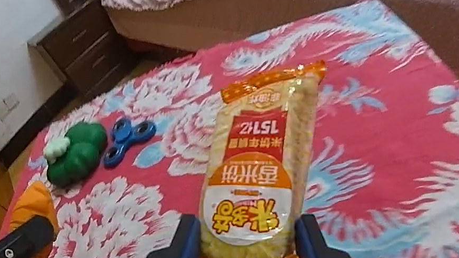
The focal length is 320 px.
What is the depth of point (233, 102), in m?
0.140
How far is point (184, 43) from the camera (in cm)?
131.7
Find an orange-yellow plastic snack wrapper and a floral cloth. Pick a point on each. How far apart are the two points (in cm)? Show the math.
Orange-yellow plastic snack wrapper: pixel (261, 148), depth ~ 12.1 cm
Floral cloth: pixel (416, 184), depth ~ 19.8 cm
Gap across the image ~ 11.4 cm
Depth gap = 19.8 - 12.1 = 7.7 cm
Straight-line distance = sqrt(gap across the image**2 + depth gap**2) = sqrt(11.4**2 + 7.7**2) = 13.8 cm
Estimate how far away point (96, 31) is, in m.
1.559
